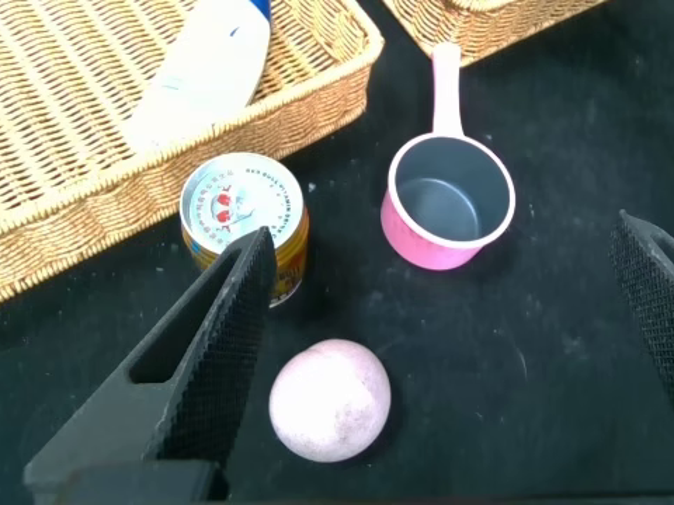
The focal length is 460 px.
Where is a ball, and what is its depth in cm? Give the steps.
Pixel: (332, 393)
Edge pixels: (286, 446), (375, 356)
Size in pixels = √((375 - 286)² + (446 - 356)²) = 127 px
True size ≈ 6.7 cm
Depth = focal length × true size / size in pixels = 460 × 6.7 / 127 = 24.3 cm
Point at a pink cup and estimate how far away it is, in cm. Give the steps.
Pixel: (447, 212)
Edge pixels: (406, 144), (511, 183)
Size in pixels = √((511 - 406)² + (183 - 144)²) = 112 px
True size ≈ 7.8 cm
Depth = focal length × true size / size in pixels = 460 × 7.8 / 112 = 32.0 cm
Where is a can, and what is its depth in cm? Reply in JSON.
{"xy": [240, 195], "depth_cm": 23.3}
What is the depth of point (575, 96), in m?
0.440
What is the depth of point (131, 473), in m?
0.060
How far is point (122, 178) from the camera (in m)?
0.244
